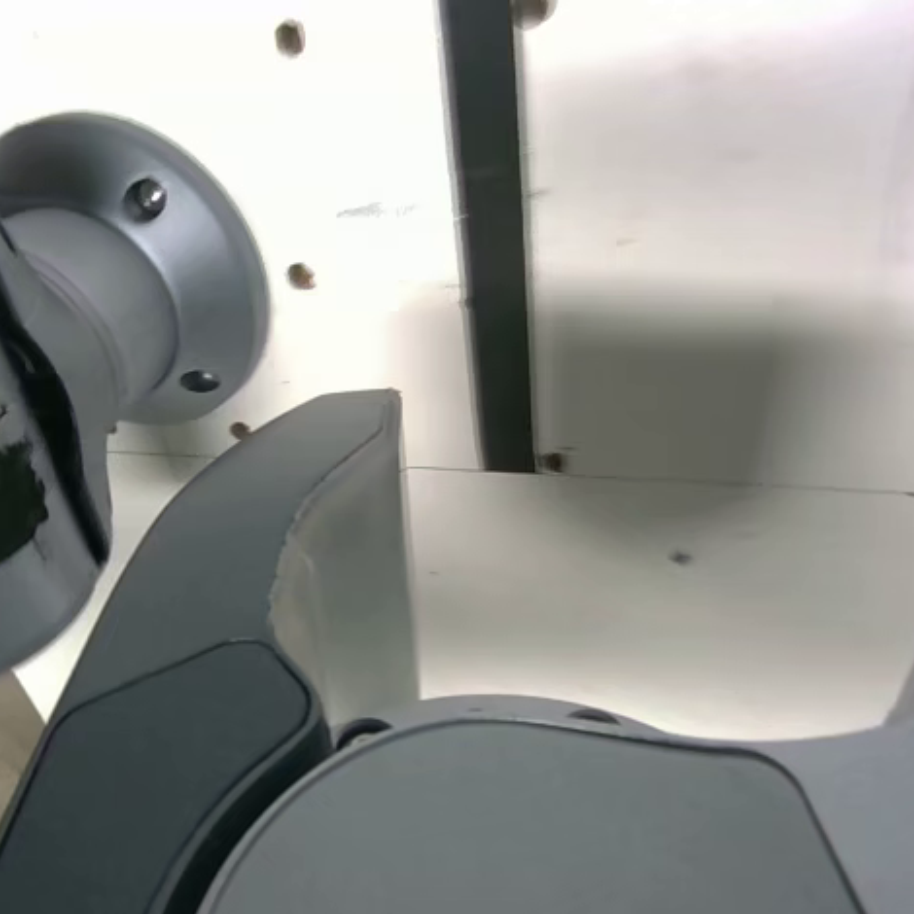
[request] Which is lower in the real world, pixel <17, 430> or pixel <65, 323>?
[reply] pixel <65, 323>
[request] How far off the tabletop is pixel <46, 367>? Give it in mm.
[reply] 80
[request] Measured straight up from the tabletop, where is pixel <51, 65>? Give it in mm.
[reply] 0
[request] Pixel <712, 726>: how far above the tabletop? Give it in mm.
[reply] 0
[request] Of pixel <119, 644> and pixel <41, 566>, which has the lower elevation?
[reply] pixel <41, 566>
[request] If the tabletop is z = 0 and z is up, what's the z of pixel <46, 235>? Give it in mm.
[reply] 42
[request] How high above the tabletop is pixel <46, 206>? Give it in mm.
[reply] 25
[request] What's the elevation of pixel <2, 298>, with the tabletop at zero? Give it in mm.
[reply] 84
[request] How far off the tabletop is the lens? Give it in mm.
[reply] 216
